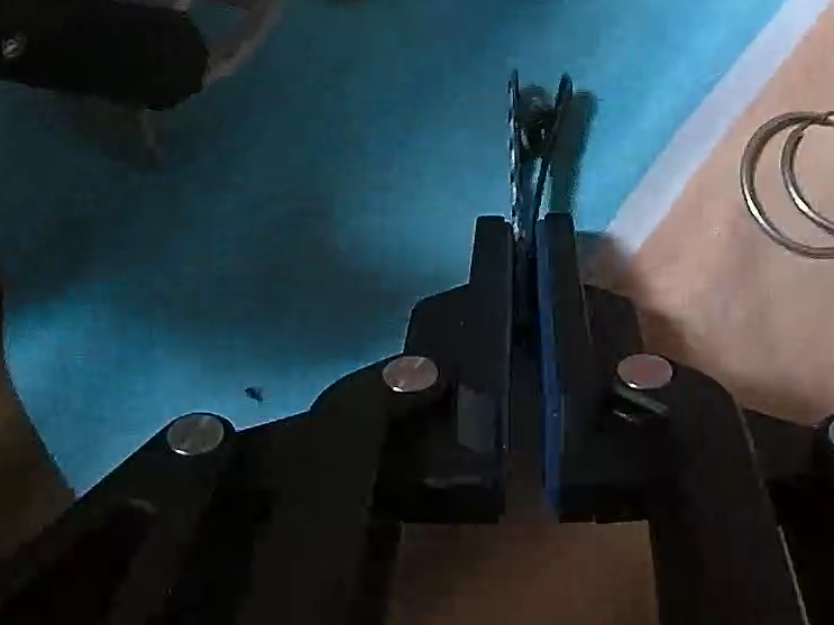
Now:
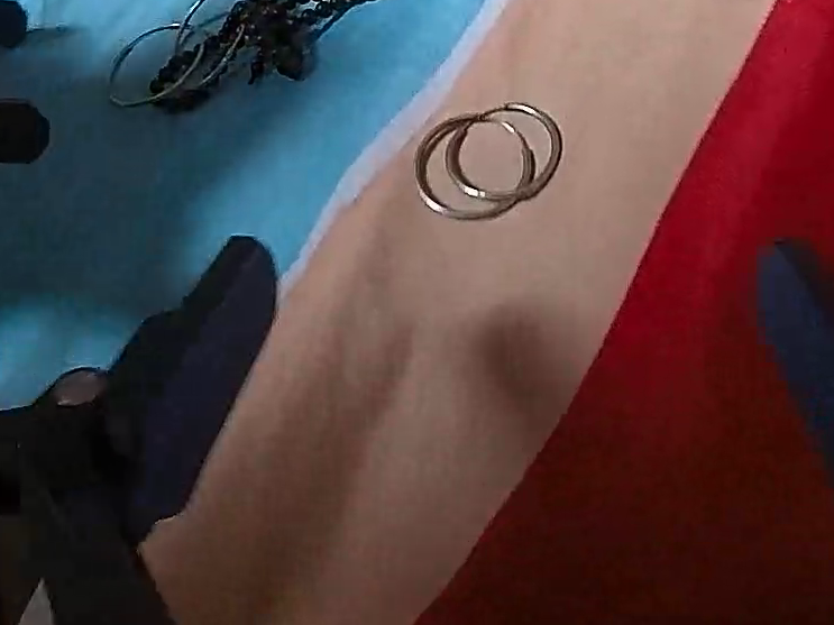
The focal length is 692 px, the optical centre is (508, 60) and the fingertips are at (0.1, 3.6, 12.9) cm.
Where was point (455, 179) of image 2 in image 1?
[791, 195]
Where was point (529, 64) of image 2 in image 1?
out of view
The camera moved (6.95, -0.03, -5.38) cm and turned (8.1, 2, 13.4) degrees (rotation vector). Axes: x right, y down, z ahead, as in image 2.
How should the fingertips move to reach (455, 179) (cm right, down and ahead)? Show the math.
In image 1: (791, 195)
Lens distortion: large, but it has little effect on this depth
Corrected for the turn = (791, 195) rotated by (-8.1, -2, -13.4) degrees = (807, 227)
Shift in x = 807 - 455 = 352 px
Pixels from centre = 807 - 508 = 299 px
Depth = (focal length · move right - pixels from centre · move ahead) / shift = (692 · 6.95 - 299 · (-5.38)) / 352 = (4809.4 - (-1608.62)) / 352 = 6418.02 / 352 = 18.2 cm
Right of the camera = (x - centre x) · depth / focal length = (455 - 508) · 18.2 / 692 = -1.4 cm
Down from the camera = (y - centre y) · depth / focal length = (179 - 60) · 18.2 / 692 = 3.1 cm
From the fingertips = (right, down, depth) - fingertips = (-1.4, 3.1, 18.2) - (0.1, 3.6, 12.9) = (-1.5, -0.5, 5.3) cm
Between the fingers? no
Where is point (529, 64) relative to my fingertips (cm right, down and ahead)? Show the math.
In image 1: out of view, so can't triangulate
Depth by eye ≈ 18.8 cm
Right of the camera = (x - centre x) · depth / focal length = (529 - 508) · 18.8 / 692 = 0.6 cm
Down from the camera = (y - centre y) · depth / focal length = (64 - 60) · 18.8 / 692 = 0.1 cm
From the fingertips = (right, down, depth) - fingertips = (0.6, 0.1, 18.8) - (0.1, 3.6, 12.9) = (0.5, -3.5, 5.9) cm
Between the fingers? no
